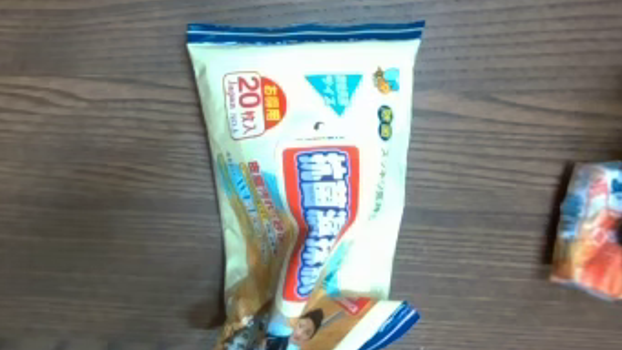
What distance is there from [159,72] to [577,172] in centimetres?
26.3

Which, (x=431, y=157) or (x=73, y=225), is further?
(x=431, y=157)

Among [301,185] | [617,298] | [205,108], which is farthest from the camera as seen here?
[617,298]

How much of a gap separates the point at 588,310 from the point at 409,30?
0.695 ft

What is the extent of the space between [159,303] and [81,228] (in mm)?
67

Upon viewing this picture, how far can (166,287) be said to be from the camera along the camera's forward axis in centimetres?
35.6

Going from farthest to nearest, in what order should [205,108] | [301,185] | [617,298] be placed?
[617,298] > [205,108] > [301,185]

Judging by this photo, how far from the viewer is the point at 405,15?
0.375 m

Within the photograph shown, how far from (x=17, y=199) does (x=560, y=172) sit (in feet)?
1.106

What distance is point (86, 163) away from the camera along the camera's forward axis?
345mm

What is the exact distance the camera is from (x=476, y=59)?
0.384 metres

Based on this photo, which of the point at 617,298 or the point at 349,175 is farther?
the point at 617,298

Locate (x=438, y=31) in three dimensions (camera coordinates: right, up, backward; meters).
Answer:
(0.076, 0.088, -0.379)

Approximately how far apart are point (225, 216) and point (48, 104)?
127 millimetres

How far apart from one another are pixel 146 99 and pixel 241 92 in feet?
0.212

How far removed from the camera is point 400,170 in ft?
1.164

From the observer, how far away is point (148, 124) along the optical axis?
1.151 ft

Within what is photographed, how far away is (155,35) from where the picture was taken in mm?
350

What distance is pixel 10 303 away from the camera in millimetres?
340

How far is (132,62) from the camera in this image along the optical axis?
0.348 m

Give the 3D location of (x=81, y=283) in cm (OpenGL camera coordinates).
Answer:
(-14.1, -6.7, -34.7)

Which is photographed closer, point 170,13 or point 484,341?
point 170,13

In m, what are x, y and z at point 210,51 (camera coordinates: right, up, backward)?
(-0.058, 0.070, -0.337)
